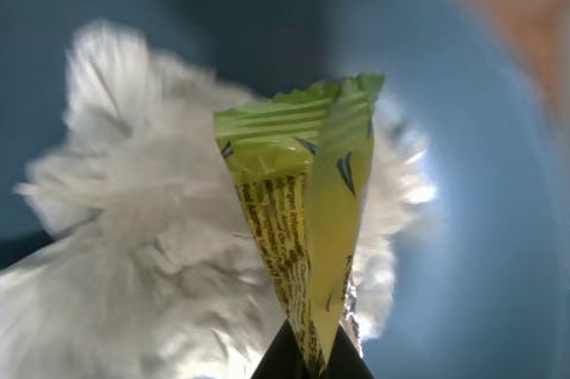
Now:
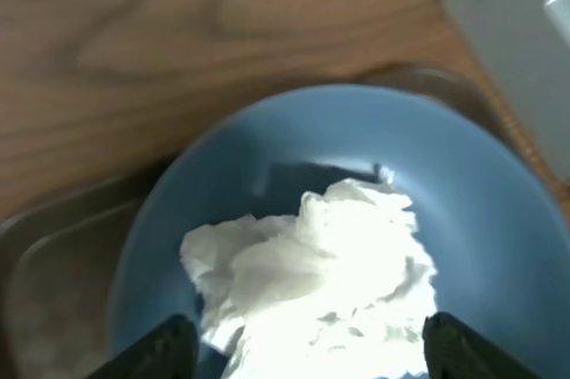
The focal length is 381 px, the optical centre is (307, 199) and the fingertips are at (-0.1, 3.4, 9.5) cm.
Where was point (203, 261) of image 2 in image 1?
[106, 90]
